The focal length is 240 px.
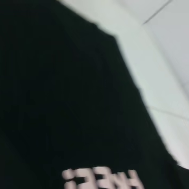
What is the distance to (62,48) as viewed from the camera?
1.742ft

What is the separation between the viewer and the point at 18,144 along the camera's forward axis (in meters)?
0.299

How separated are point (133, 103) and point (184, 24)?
23.83 inches

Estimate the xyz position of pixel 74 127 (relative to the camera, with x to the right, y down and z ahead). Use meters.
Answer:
(-0.034, 0.056, 0.402)

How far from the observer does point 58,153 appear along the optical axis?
0.342 meters

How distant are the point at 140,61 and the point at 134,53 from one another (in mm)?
42

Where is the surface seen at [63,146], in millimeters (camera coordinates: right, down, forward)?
(-47, 78, 357)

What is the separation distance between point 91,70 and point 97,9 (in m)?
0.438

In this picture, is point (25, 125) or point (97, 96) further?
point (97, 96)

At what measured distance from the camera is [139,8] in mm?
1146

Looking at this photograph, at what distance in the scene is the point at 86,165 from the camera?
0.369 m

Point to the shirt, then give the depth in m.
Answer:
(42,99), 0.385 m

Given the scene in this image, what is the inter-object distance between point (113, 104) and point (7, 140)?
305mm

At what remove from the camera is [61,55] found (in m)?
0.510

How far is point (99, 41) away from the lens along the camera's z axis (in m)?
0.722

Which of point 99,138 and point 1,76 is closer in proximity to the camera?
point 1,76

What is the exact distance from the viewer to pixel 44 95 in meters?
0.394
